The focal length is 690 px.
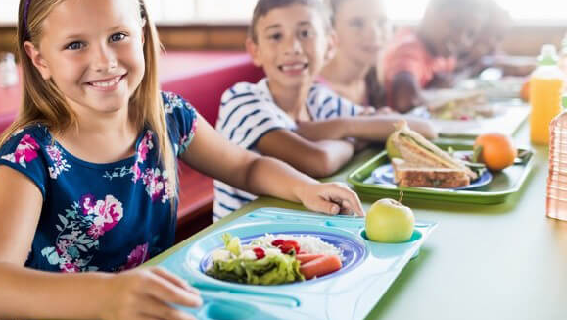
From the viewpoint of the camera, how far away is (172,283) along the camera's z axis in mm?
737

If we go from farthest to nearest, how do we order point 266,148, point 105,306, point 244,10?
point 244,10, point 266,148, point 105,306

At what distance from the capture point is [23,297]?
78 centimetres

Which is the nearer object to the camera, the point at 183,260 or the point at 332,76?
the point at 183,260

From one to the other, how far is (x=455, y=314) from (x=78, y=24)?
2.24 ft

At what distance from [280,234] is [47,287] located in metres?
0.36

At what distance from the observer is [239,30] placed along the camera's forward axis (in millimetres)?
4502

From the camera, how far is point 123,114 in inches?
46.9

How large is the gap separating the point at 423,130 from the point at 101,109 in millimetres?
827

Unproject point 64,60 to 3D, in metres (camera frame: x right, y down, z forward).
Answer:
(-0.33, -0.15, 1.05)

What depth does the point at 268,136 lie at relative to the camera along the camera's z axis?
1.51 m

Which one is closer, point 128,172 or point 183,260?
point 183,260

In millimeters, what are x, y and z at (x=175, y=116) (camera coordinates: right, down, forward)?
(-205, -83, 1318)

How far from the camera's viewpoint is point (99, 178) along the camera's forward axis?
44.9 inches

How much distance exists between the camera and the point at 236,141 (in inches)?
60.9

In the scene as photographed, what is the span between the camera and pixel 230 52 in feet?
14.3

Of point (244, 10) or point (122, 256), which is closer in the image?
point (122, 256)

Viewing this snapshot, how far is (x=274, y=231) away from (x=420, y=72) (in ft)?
5.69

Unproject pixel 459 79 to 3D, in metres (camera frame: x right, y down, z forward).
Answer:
(0.73, -0.34, 2.85)

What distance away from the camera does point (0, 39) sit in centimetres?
531

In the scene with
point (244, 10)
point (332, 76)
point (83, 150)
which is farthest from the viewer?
point (244, 10)

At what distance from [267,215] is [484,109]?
1.13 m

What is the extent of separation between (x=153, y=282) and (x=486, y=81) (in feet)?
6.48
